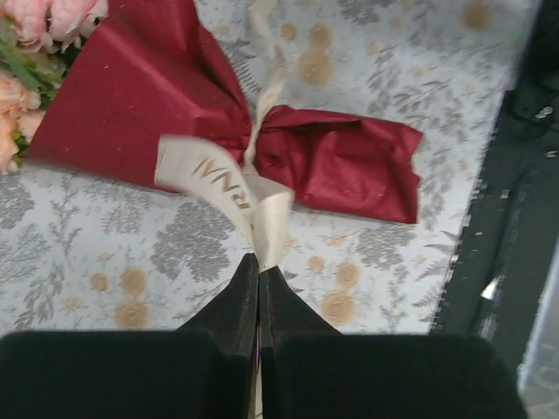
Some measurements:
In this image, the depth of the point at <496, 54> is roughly 0.486 metres.
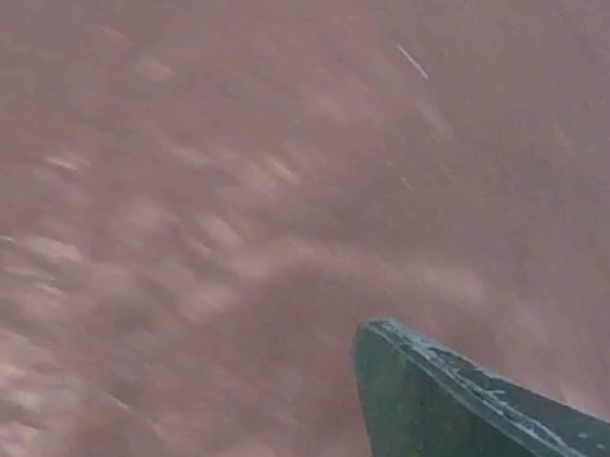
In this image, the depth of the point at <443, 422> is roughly 0.115 metres.
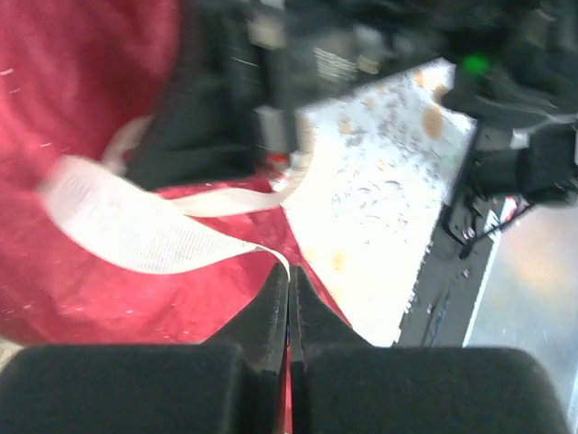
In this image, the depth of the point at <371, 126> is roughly 0.434 metres.
